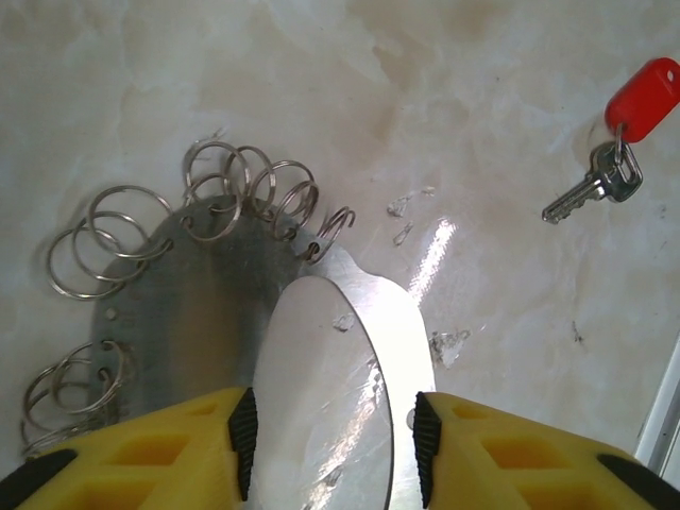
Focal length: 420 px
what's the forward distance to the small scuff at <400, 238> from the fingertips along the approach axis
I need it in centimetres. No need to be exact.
8 centimetres
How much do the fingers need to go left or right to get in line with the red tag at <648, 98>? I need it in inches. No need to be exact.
5 inches right
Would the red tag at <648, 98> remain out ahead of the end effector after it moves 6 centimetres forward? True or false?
true
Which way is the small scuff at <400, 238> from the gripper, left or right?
right
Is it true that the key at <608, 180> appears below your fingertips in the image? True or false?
false
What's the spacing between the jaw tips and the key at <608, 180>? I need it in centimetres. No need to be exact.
16 centimetres
